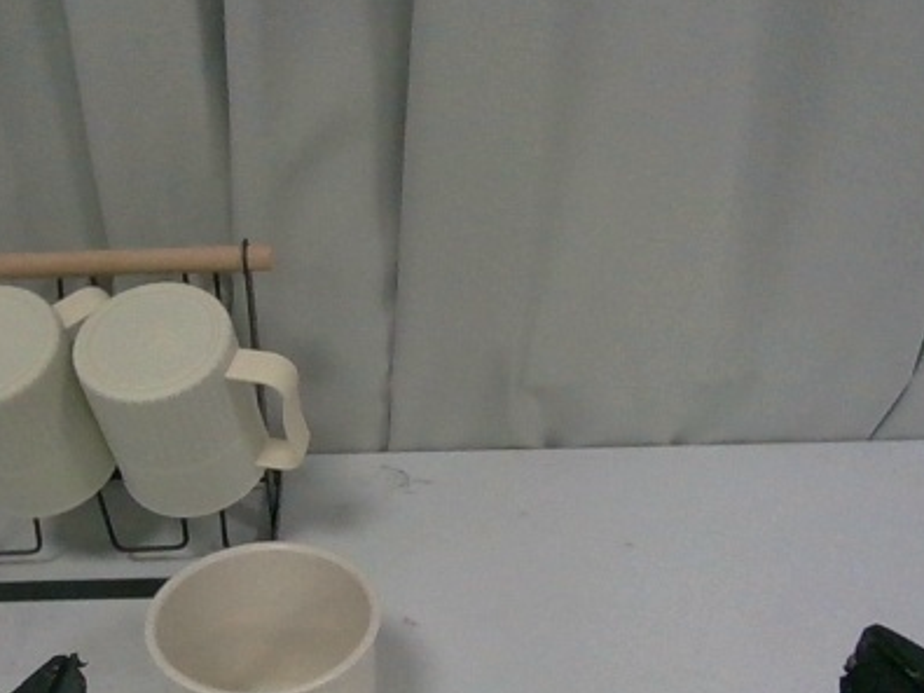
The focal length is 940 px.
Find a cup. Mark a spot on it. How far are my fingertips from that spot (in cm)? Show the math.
Where the fingertips would meet: pixel (424, 661), depth ≈ 10.0 cm
Cup: pixel (171, 382), depth ≈ 41.7 cm
Forward = object depth - fingertip depth = 41.7 - 10.0 = 31.7 cm
Right of the fingertips ≈ -8.8 cm
Down from the fingertips ≈ -5.3 cm
Straight-line distance = √(forward² + right² + down²) = √(31.7² + (-8.8)² + (-5.3)²) = 33.3 cm
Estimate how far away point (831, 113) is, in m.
0.491
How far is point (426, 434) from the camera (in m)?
0.626
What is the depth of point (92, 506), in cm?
57.0
